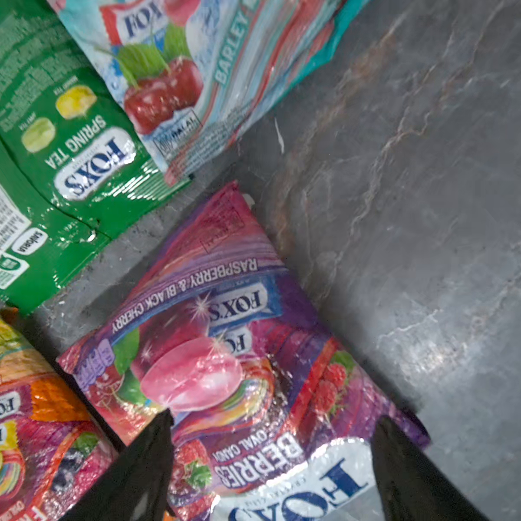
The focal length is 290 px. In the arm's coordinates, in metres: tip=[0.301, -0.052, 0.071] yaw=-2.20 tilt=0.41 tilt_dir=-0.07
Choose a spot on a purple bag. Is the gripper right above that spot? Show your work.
Purple bag: pixel (235, 343)
Going straight down, the gripper lands at: (287, 374)
Offset right in the picture ~ -0.024 m
Offset up in the picture ~ 0.012 m
Picture right, in the arm's axes = (cos(yaw), sin(yaw)) = (cos(-2.20), sin(-2.20)) = (-0.589, -0.808)
Picture up, in the arm's axes = (-sin(yaw), cos(yaw)) = (0.808, -0.589)
Move = offset right * picture right + offset up * picture up = -0.024 * (-0.589, -0.808) + 0.012 * (0.808, -0.589) = (0.024, 0.012) m
Goal = tip + move = (0.301, -0.052) + (0.024, 0.012) = (0.325, -0.040) m
Length of the move = sqrt(0.024**2 + 0.012**2) = 0.027 m
Lined up (within 0.02 m)? 0.027 >= 0.02, so no
